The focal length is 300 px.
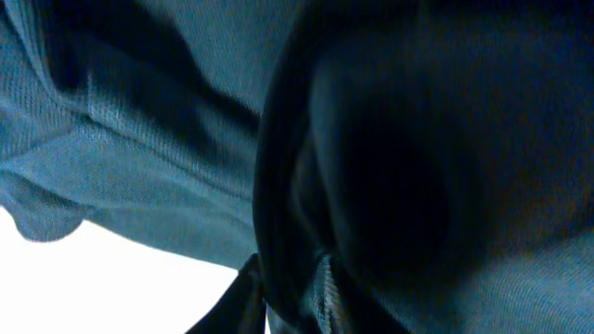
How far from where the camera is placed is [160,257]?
15.3cm

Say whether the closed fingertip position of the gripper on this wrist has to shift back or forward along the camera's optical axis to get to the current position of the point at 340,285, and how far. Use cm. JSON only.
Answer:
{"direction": "back", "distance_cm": 2.4}

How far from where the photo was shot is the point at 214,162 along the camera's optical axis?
3.69 inches

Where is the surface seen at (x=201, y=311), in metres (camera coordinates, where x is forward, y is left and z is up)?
(0.175, 0.054, -0.085)

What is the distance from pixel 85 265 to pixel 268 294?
13.0cm

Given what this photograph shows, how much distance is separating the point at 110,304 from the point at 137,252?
2.29 inches

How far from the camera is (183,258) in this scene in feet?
0.495

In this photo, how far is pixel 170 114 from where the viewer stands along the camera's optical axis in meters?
0.086

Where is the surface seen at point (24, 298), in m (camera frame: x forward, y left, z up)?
(0.189, 0.170, -0.084)

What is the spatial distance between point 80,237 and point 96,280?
0.113 ft

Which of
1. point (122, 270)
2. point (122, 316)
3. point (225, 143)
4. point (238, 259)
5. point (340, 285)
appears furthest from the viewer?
point (122, 316)

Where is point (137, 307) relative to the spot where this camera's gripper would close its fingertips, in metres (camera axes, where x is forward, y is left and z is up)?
(0.085, 0.094, -0.051)

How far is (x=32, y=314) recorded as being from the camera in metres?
0.196

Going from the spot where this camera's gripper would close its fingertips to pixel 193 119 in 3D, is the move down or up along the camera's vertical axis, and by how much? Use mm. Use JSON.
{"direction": "up", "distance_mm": 49}

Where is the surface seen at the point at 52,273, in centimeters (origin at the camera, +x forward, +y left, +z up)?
(17.1, 13.9, -6.2)

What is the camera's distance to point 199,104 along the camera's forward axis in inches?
3.47

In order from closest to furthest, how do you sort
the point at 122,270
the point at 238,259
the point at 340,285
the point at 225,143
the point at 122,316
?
1. the point at 340,285
2. the point at 225,143
3. the point at 238,259
4. the point at 122,270
5. the point at 122,316

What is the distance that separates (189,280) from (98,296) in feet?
0.216

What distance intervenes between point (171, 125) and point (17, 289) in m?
0.188

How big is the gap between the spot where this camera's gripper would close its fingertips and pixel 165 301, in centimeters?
11.7

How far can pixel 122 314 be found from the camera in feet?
0.607

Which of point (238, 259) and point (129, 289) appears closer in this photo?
point (238, 259)

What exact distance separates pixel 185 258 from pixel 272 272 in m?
0.076

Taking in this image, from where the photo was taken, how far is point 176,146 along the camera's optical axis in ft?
0.291

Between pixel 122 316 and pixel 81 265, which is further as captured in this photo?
pixel 122 316

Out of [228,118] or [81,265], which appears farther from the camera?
[81,265]

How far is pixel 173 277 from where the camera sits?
0.160 meters
